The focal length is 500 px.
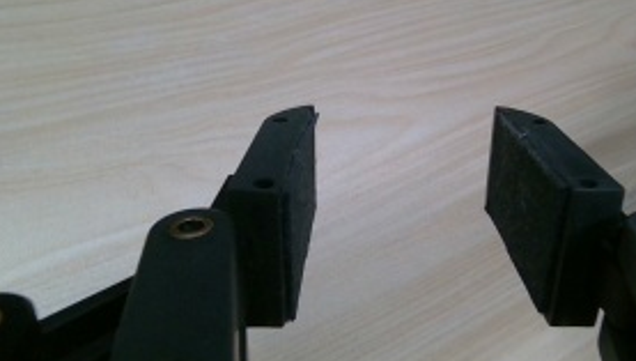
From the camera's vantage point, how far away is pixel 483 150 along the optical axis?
0.841ft

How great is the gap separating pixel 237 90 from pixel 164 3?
7.2cm

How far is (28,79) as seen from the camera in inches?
9.31

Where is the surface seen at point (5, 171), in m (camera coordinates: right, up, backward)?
(-0.123, 0.004, -0.212)

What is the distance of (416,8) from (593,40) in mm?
131

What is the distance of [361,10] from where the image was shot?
0.299m

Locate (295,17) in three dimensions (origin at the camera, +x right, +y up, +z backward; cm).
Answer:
(-1.3, 9.4, -28.6)

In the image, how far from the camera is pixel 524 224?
0.300ft

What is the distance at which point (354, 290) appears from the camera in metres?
0.207

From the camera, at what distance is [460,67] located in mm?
287

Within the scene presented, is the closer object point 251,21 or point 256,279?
point 256,279

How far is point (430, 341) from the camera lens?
0.200 m

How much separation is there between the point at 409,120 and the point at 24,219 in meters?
0.175

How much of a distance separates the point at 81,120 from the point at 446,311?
178mm

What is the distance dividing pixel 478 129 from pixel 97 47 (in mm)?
199

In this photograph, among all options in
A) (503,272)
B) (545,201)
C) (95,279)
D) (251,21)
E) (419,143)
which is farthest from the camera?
(251,21)

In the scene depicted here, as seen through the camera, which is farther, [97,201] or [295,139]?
[97,201]

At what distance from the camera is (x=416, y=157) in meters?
0.247

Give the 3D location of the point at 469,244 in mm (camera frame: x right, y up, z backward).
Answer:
(70, -30, -225)

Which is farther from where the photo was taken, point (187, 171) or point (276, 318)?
point (187, 171)

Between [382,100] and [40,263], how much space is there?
0.168 meters

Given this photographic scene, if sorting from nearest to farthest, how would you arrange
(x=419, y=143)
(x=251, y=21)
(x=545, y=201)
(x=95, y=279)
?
(x=545, y=201) → (x=95, y=279) → (x=419, y=143) → (x=251, y=21)

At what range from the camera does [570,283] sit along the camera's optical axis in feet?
0.265
